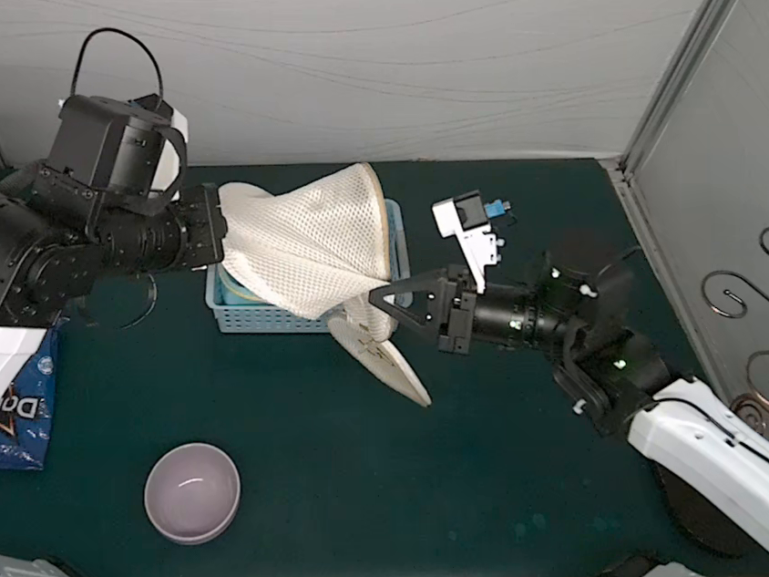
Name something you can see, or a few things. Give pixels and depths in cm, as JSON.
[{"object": "lilac ceramic bowl", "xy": [193, 491], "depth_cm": 85.4}]
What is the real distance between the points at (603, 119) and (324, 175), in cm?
75.0
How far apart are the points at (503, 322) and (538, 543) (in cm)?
38.7
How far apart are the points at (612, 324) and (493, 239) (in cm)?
12.7
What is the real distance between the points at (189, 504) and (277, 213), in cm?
40.9
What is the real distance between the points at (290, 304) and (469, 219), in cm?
18.6
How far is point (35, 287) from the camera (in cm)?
38.1
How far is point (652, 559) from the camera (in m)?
0.677
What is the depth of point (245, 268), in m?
0.620
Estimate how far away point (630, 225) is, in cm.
115.4
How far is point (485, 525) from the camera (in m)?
0.834
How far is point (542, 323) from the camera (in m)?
0.608
